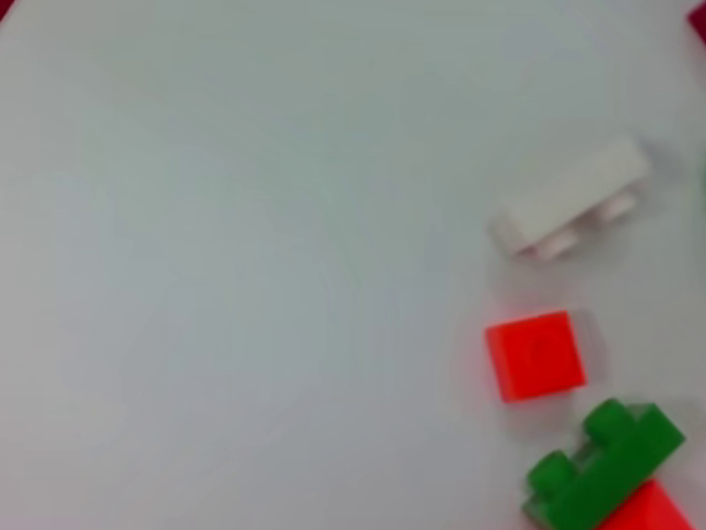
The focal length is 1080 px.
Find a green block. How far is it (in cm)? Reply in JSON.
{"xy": [578, 489], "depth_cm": 21.0}
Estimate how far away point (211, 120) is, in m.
0.236
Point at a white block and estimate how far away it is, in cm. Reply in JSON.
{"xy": [542, 222], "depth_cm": 22.1}
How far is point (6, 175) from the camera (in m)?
0.229
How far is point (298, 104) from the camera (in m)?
0.238
